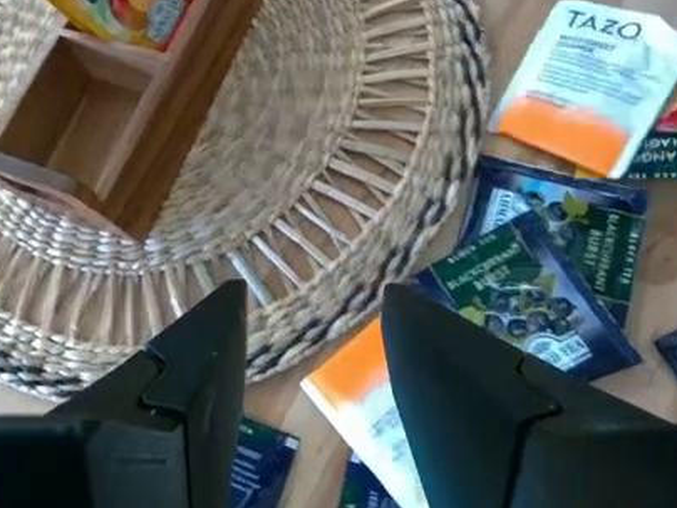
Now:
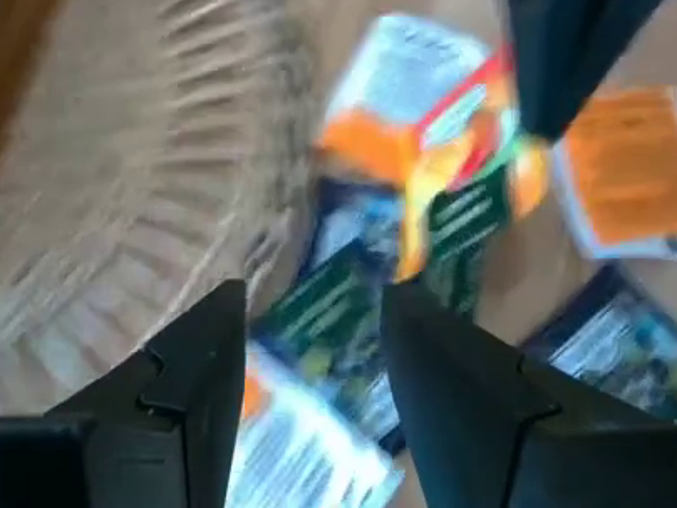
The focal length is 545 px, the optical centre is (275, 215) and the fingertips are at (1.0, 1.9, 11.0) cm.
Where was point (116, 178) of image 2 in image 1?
[305, 136]
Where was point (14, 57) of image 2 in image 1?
[230, 28]
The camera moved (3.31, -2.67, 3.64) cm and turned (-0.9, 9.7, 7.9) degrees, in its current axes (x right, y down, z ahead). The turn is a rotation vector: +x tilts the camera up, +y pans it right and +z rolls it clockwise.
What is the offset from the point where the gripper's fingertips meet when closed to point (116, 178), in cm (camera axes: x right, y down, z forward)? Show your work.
In image 1: (305, 136)
Lens distortion: small
Without the rotation = (305, 136) rotated by (0.9, -9.7, -7.9) degrees = (201, 130)
Shift in x = 201 - 116 = 85 px
Pixels from centre = 201 - 275 = -74 px
Depth = (focal length * move right - pixels from centre * move ahead) / shift = (545 * 3.31 - (-74) * 3.64) / 85 = (1803.95 - (-269.36)) / 85 = 2073.31 / 85 = 24.4 cm
Right of the camera = (x - centre x) * depth / focal length = (116 - 275) * 24.4 / 545 = -7.1 cm
Down from the camera = (y - centre y) * depth / focal length = (178 - 215) * 24.4 / 545 = -1.7 cm
Offset = (right, down, depth) - fingertips = (-7.1, -1.7, 24.4) - (1.0, 1.9, 11.0) = (-8.1, -3.6, 13.4) cm
If I closed now, would that point be between the fingertips? no
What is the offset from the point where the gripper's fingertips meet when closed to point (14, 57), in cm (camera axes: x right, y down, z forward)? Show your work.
In image 1: (230, 28)
Lens distortion: small
Without the rotation = (230, 28) rotated by (0.9, -9.7, -7.9) degrees = (107, 27)
Shift in x = 107 - 14 = 93 px
Pixels from centre = 107 - 275 = -168 px
Depth = (focal length * move right - pixels from centre * move ahead) / shift = (545 * 3.31 - (-168) * 3.64) / 93 = (1803.95 - (-611.52)) / 93 = 2415.47 / 93 = 26.0 cm
Right of the camera = (x - centre x) * depth / focal length = (14 - 275) * 26.0 / 545 = -12.5 cm
Down from the camera = (y - centre y) * depth / focal length = (57 - 215) * 26.0 / 545 = -7.5 cm
Offset = (right, down, depth) - fingertips = (-12.5, -7.5, 26.0) - (1.0, 1.9, 11.0) = (-13.5, -9.4, 15.0) cm
If I closed now, would that point be between the fingertips? no
